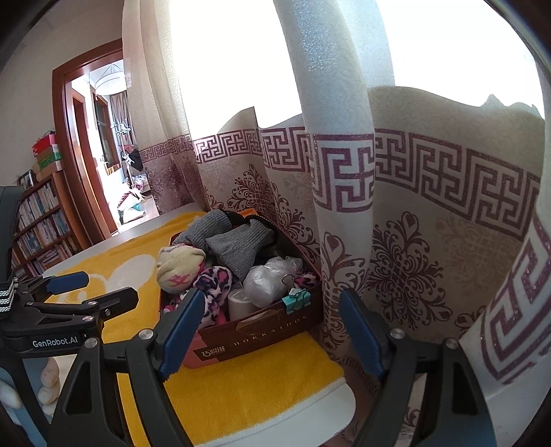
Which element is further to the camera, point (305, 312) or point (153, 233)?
point (153, 233)

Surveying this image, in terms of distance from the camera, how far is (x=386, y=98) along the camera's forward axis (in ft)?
0.420

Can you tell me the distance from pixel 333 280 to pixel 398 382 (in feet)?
0.386

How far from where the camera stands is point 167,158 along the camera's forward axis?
0.656 metres

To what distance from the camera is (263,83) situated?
20.2cm

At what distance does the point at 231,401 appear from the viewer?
15.1 cm

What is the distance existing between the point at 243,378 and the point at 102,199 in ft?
9.940

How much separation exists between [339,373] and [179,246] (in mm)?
225

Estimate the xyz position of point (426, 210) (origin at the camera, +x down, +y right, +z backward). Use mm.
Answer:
(-20, 126, -138)

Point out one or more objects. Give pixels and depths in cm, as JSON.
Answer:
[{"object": "white roll", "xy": [239, 304], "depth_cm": 20.8}]

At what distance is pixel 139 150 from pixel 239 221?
58.6 cm

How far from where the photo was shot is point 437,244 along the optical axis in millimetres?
134

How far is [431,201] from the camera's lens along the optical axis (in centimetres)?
13.0

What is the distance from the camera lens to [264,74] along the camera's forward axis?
7.57 inches

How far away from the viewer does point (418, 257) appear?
0.158 metres

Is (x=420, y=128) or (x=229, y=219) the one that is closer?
(x=420, y=128)

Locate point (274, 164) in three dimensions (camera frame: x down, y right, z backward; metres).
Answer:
(-0.082, 0.003, -0.238)

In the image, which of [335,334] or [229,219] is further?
[229,219]
